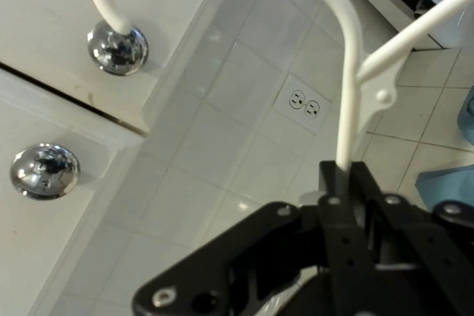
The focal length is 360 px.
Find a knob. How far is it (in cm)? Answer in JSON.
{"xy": [45, 165], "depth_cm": 19.4}
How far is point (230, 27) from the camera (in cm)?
54.9
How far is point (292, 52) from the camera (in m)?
0.619
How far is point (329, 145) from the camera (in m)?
0.701
